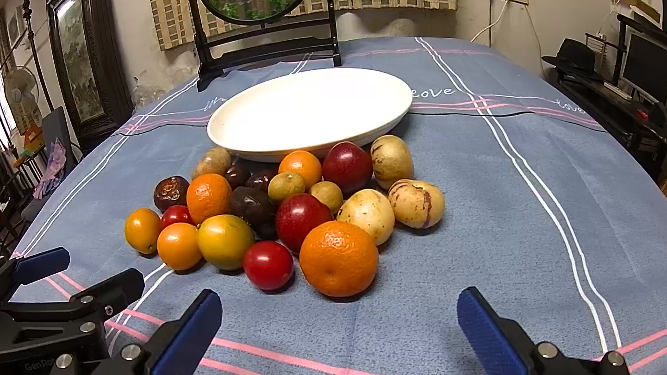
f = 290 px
Q: Is the large orange @ x=339, y=257 over 2 cm wide? Answer yes or no.
A: yes
Q: In the photo, is the large orange @ x=339, y=257 further right or further left than the small orange @ x=208, y=192?
A: right
Q: With the small orange @ x=208, y=192 as the destination, does the white oval plate @ x=311, y=111 travel closer to the camera or farther from the camera?
A: closer
Q: The white oval plate @ x=311, y=111 won't move. To reach it, does the large orange @ x=339, y=257 go up or down in the image?
A: up
Q: To place the small orange @ x=208, y=192 at the white oval plate @ x=311, y=111, which direction across the image would it travel, left or right?
A: right
Q: From what you can see on screen, is the small orange @ x=208, y=192 up or down from the white oval plate @ x=311, y=111?
A: down
Q: The white oval plate @ x=311, y=111 is the target. Does the large orange @ x=339, y=257 need to go farther from the camera or closer to it to reach it? Answer with one word.
A: farther
